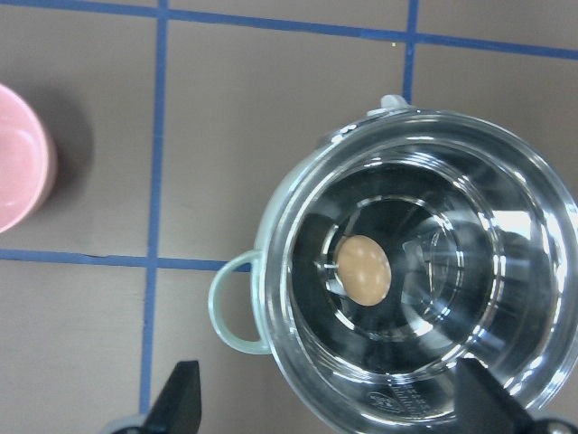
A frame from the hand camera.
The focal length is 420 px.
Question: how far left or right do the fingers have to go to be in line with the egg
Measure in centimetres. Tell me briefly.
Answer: Probably 4.5 centimeters to the right.

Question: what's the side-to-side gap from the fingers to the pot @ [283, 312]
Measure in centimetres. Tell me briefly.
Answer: For the pot: 1.8 centimeters to the left.

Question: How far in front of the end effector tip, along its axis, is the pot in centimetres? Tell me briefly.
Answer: Still 11.5 centimeters.

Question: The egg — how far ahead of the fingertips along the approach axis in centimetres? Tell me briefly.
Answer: The egg is 17.5 centimeters ahead.

